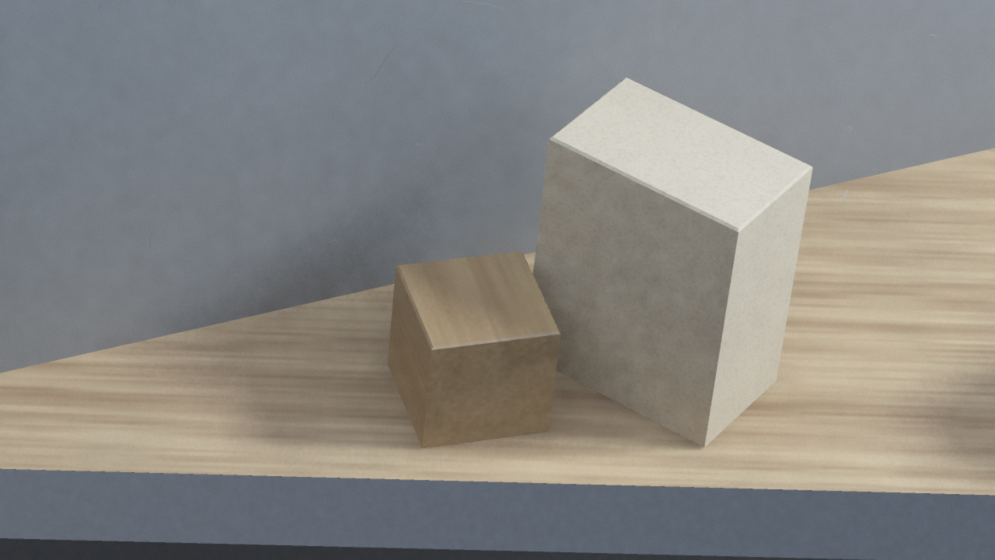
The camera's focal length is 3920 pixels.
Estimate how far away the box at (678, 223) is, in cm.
127.6
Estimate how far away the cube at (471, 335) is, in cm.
120.0
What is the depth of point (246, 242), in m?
1.225
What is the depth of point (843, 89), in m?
1.299
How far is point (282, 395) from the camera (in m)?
1.217
